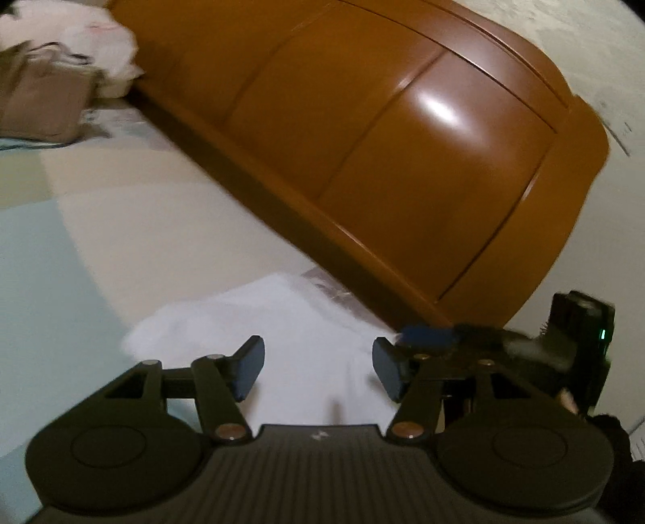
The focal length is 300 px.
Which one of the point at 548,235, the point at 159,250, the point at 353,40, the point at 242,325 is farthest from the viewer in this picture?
the point at 353,40

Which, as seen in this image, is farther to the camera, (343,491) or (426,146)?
(426,146)

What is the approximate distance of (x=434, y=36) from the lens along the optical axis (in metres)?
0.402

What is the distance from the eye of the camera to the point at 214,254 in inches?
14.35

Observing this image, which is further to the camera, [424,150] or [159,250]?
[424,150]

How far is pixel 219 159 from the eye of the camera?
522mm

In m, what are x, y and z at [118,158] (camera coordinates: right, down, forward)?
(-0.327, -0.182, 0.386)

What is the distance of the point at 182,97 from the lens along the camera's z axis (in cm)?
55.0

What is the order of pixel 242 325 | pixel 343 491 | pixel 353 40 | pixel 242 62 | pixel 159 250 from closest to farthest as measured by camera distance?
pixel 343 491 → pixel 242 325 → pixel 159 250 → pixel 353 40 → pixel 242 62

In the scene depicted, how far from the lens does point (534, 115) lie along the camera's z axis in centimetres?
36.7

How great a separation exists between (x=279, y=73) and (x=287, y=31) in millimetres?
113

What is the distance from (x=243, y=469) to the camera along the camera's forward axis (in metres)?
0.049

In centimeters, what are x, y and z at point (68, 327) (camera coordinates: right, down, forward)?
(-20.2, 4.6, 17.6)

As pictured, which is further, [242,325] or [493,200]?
[493,200]

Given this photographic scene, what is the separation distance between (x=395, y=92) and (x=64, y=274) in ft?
1.705

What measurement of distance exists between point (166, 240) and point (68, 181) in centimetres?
17.5

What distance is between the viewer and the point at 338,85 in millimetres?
449

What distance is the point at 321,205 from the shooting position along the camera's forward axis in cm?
48.8

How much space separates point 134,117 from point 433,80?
63.2 cm

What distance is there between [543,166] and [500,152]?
0.082 metres

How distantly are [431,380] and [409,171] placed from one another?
413 mm

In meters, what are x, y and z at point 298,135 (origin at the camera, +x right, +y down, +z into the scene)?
(-0.036, -0.233, 0.482)

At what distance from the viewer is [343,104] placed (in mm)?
451
